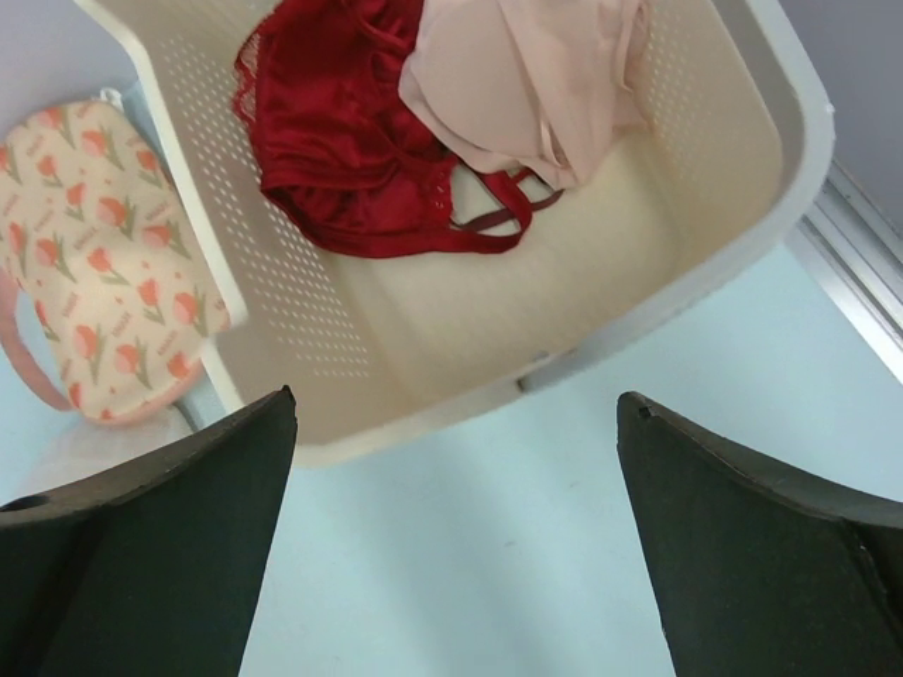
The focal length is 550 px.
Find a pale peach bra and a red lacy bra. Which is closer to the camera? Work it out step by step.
Pale peach bra: pixel (521, 71), depth ≈ 33.3 cm
Red lacy bra: pixel (346, 133), depth ≈ 37.3 cm
Comparison: 33.3 < 37.3
Closer: pale peach bra
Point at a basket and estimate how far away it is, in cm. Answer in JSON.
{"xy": [494, 325], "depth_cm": 40.5}
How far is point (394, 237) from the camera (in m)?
0.406
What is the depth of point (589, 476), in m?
0.384
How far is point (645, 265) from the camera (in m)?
0.378
